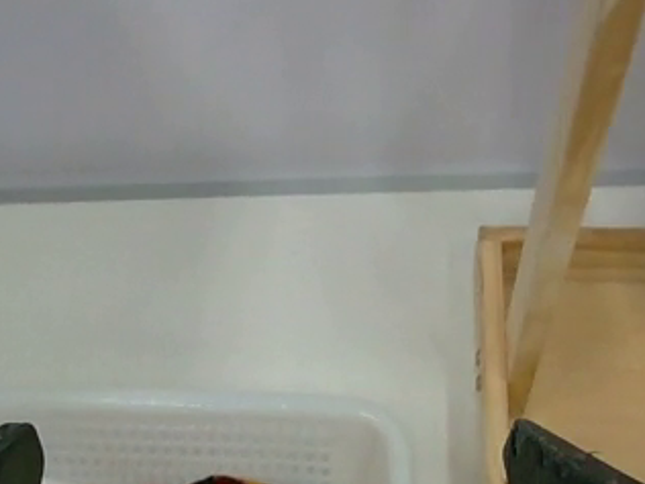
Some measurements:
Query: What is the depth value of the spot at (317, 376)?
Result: 61.4 centimeters
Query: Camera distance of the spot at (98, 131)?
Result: 73.8 centimeters
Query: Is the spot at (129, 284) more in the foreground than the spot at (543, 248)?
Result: No
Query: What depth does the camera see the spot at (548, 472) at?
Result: 12.6 centimeters
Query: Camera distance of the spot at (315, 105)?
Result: 71.2 centimeters
